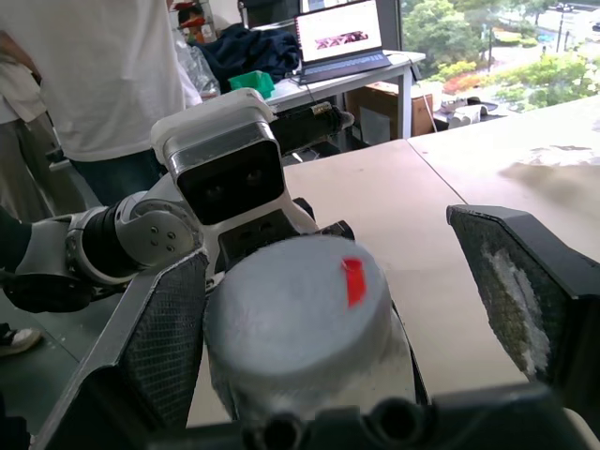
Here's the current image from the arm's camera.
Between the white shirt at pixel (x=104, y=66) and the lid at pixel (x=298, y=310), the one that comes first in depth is the lid.
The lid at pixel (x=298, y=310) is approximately 0.046 meters in width.
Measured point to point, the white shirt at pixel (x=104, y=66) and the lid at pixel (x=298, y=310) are 1.048 meters apart.
